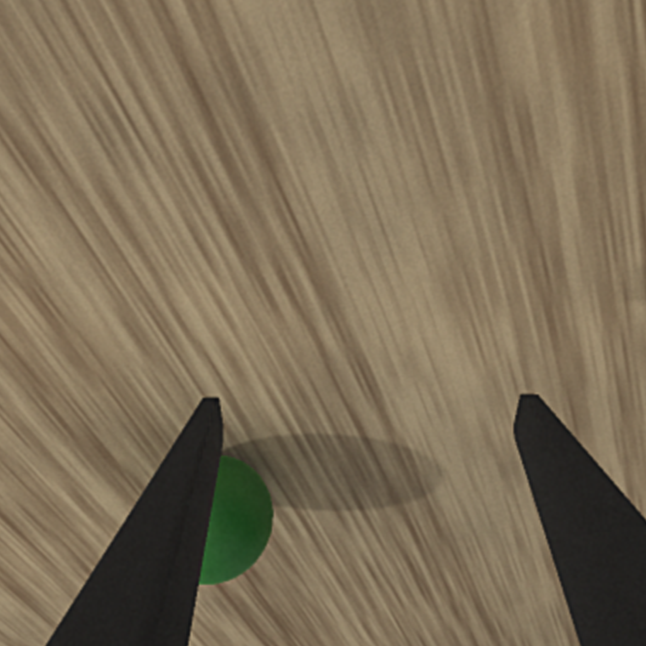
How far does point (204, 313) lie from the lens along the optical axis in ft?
0.505

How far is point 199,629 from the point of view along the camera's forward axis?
0.787 ft

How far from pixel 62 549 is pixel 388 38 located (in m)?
0.195

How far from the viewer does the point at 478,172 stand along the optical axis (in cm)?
13.1

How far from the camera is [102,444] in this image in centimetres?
18.2

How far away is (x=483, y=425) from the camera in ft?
0.579

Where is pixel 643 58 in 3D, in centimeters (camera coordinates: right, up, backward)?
(6.6, 5.4, -11.7)

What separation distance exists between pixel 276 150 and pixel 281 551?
143 millimetres

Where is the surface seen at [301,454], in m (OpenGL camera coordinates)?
(-0.006, -0.040, -0.184)

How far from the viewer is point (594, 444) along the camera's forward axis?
0.593 feet

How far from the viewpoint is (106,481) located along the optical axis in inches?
7.52

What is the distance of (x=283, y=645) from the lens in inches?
9.69

